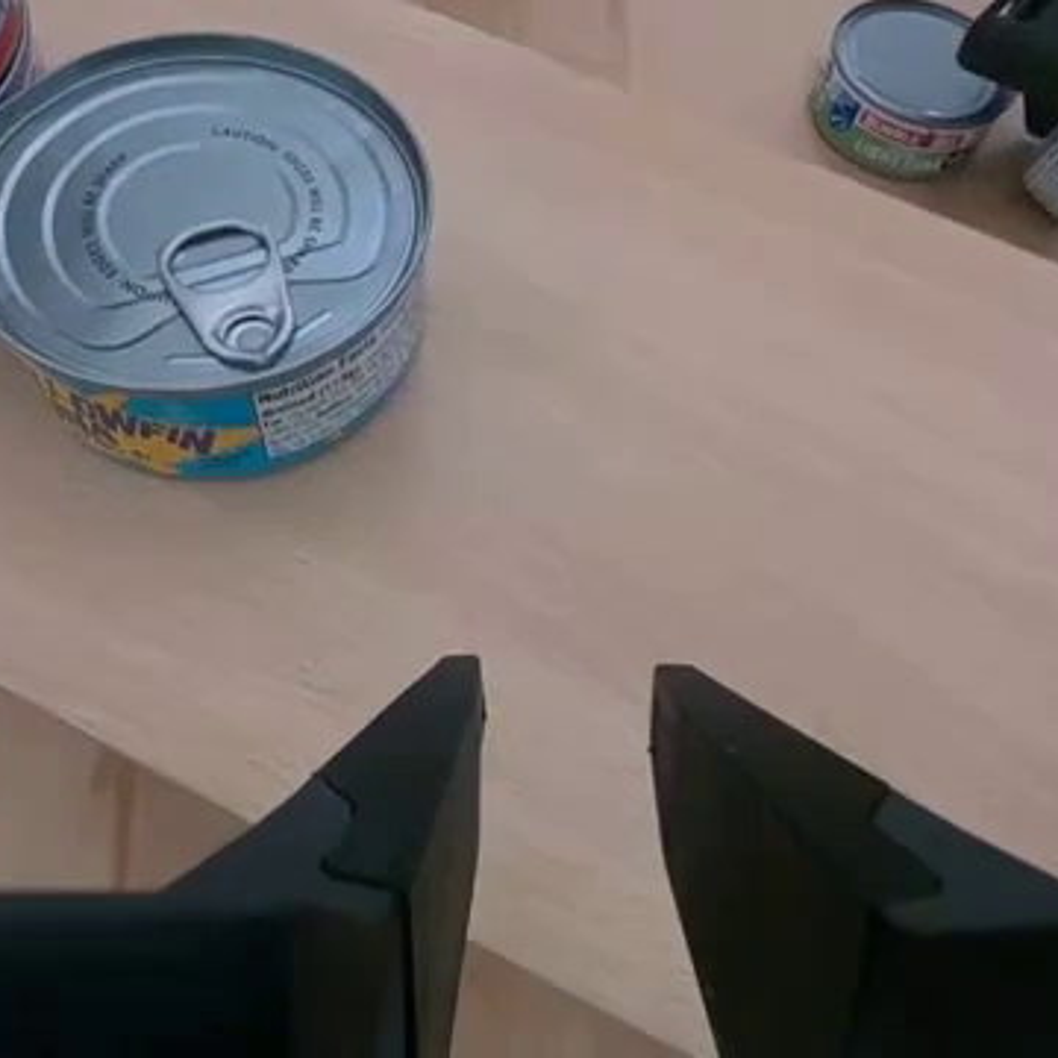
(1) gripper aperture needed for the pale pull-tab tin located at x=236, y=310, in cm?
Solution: 1.8
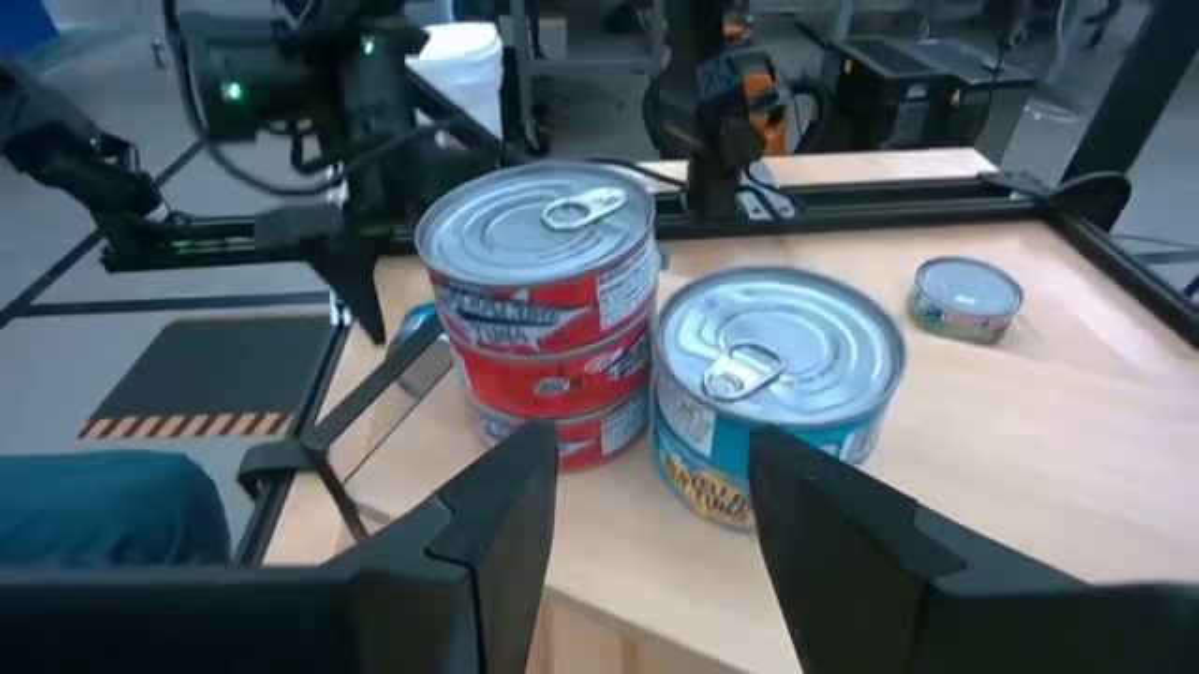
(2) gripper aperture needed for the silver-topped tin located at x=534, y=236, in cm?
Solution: 7.4
